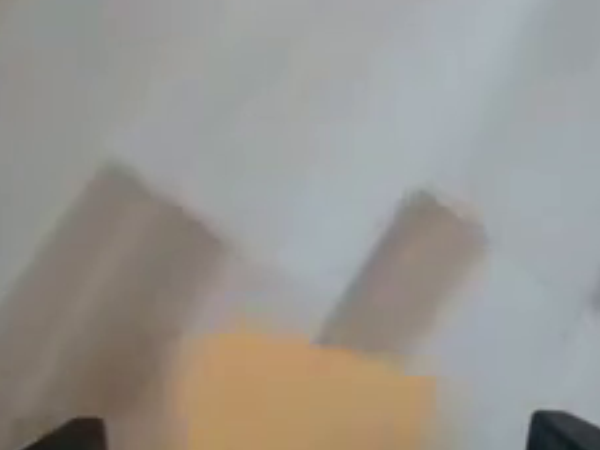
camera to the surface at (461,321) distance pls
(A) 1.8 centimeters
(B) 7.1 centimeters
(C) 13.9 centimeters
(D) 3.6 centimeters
C
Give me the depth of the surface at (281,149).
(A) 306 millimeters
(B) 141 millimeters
B
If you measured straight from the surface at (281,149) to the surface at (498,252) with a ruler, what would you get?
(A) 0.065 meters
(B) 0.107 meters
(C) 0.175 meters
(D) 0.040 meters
D
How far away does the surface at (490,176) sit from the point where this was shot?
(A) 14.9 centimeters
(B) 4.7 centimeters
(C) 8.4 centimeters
A
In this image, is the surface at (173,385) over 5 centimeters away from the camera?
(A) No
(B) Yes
B
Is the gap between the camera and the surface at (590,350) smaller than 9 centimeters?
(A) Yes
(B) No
B
